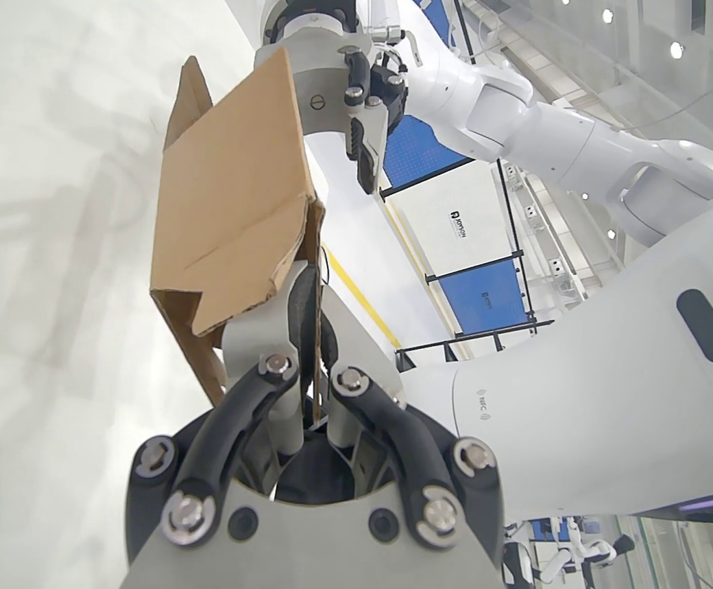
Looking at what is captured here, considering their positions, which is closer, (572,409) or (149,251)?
(149,251)

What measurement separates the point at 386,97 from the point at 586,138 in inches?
14.10

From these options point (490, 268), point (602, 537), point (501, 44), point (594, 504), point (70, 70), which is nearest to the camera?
point (70, 70)

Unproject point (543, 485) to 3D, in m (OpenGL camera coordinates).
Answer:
(0.209, -0.213, -0.379)

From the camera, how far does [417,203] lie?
3660 mm

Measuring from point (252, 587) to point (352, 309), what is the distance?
6.790ft

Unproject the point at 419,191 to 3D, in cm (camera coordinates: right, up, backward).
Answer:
(66.3, 109.0, -357.0)

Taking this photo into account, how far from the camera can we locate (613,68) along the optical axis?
455.7 cm

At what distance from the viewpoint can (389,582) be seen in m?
0.051

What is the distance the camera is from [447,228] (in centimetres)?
381.5

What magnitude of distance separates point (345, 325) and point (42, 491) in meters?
0.201

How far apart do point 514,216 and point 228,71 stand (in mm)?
4024

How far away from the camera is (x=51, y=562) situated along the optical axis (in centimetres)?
14.6

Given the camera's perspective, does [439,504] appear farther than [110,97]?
No

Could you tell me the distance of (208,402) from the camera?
0.279 m

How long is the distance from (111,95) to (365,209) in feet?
9.094

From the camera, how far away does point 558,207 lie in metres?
5.576

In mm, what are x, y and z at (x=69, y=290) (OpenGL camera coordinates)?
(-191, 2, -193)

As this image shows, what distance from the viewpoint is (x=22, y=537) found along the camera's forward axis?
0.138 metres

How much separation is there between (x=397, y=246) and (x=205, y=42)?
3234mm

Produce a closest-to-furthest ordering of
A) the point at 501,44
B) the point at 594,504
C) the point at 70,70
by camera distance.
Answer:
the point at 70,70
the point at 594,504
the point at 501,44

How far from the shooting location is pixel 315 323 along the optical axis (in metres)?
0.113

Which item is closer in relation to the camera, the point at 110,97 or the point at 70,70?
the point at 70,70
